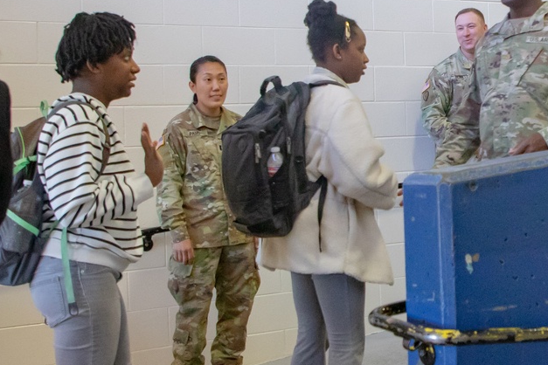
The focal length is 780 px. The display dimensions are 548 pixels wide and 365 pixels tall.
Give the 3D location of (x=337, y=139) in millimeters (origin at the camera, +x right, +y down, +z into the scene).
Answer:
(192, -131, 2391)

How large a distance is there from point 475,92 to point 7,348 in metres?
2.23

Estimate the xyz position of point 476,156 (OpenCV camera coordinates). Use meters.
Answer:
(0.77, -0.10, 3.04)

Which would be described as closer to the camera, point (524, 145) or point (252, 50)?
point (524, 145)

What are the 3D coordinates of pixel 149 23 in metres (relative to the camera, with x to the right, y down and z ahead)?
(-0.59, -0.75, 3.66)

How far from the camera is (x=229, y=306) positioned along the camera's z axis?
3539mm

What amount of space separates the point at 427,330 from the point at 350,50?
143 cm

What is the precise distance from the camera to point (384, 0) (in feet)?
14.1

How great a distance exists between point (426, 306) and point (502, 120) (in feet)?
5.04

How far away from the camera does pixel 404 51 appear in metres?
4.37

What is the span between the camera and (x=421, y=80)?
14.5 feet

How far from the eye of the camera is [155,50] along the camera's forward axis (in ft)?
12.1

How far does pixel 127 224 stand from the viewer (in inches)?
81.7

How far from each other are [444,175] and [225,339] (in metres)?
2.36

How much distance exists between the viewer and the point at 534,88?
2.73m

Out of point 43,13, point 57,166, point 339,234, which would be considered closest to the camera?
point 57,166

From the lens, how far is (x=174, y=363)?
135 inches

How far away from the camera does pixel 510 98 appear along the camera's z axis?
2754mm

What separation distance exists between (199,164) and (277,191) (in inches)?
42.8

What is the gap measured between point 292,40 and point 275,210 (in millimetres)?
1798

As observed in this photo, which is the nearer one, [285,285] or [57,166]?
[57,166]

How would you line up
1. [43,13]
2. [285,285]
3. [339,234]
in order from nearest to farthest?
[339,234], [43,13], [285,285]

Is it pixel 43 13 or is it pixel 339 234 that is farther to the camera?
pixel 43 13
